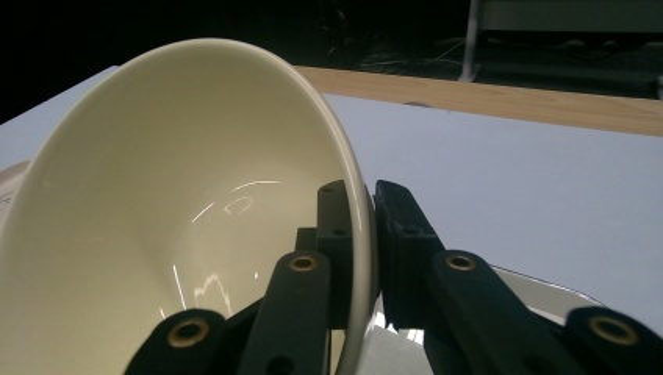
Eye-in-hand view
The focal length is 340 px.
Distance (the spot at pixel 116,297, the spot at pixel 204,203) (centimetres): 5.9
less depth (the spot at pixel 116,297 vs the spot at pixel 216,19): spot at pixel 116,297
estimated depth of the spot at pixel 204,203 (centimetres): 17.7
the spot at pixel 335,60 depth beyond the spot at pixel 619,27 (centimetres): 51.6
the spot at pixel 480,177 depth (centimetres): 27.9
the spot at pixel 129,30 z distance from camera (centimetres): 105.2
